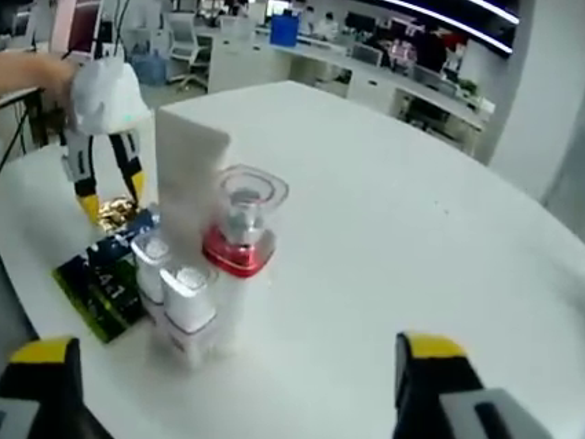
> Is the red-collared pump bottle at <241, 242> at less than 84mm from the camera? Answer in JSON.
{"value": false}
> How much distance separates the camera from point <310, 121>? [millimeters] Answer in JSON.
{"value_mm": 741}
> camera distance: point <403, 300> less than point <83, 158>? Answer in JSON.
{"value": false}
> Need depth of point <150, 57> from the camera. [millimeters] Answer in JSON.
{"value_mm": 2747}
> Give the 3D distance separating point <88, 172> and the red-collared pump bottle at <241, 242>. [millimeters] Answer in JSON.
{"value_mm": 231}
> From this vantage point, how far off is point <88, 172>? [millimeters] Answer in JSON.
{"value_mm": 260}
